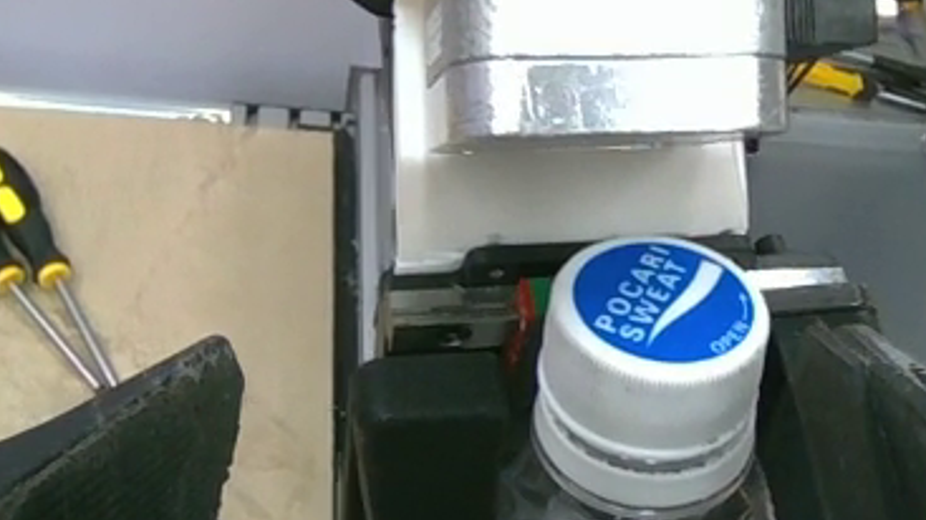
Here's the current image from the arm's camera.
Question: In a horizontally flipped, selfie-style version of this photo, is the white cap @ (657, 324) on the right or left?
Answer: left

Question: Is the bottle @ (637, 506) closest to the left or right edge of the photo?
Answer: right

